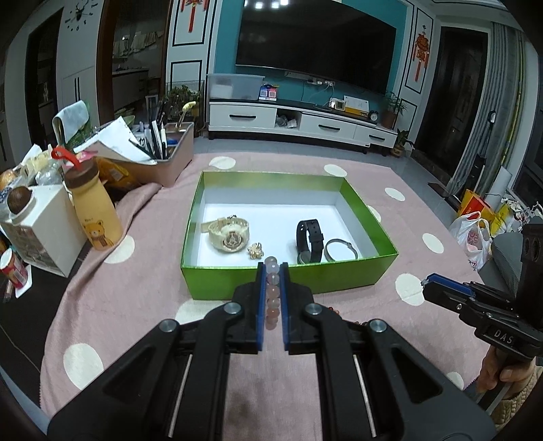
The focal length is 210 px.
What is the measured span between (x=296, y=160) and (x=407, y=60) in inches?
99.41

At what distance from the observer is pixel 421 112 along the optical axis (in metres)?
2.03

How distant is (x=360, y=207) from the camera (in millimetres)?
342

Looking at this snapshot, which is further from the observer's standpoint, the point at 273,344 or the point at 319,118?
the point at 319,118

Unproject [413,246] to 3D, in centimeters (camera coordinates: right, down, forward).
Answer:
(30.7, 6.7, 37.0)

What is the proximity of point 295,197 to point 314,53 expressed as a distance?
196.5cm

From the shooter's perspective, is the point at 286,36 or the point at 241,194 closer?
the point at 241,194

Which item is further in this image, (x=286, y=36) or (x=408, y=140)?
(x=408, y=140)

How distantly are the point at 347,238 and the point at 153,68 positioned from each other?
4122 millimetres

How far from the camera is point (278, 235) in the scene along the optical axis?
0.35m

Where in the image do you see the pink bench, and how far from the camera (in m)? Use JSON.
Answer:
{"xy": [143, 278], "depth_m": 0.245}

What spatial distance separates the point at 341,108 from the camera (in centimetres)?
195.4

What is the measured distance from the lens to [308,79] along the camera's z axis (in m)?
1.78

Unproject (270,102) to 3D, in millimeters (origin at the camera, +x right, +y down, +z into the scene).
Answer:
(-11, -1007, 1677)

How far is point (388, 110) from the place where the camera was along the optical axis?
195.2cm

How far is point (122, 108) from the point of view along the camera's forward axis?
221.6cm

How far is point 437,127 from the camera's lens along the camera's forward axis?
2.03 meters

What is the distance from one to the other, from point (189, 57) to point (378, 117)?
217.1 centimetres
